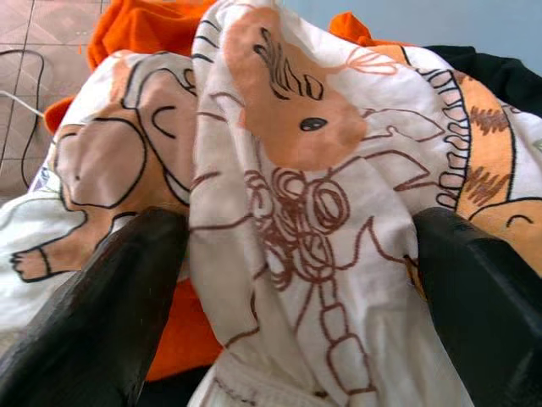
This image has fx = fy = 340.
**Compare pixel [509, 306] with pixel [259, 250]: which one is closer to the camera?**
pixel [509, 306]

**Let me know the depth of the printed cloth seen at [297, 170]. (Unit: mm) Number only.**
98

**Nearer to camera: pixel [15, 40], or pixel [334, 257]?**
pixel [334, 257]

**What depth would a depth sensor at the camera report for pixel [134, 112], in mm? Number only.**
97

**i need the depth for pixel [283, 255]
(Unit: mm) Number only.**
88

**How far is the printed cloth seen at [297, 170] to pixel [15, 40], in mm? Number only.**
1117

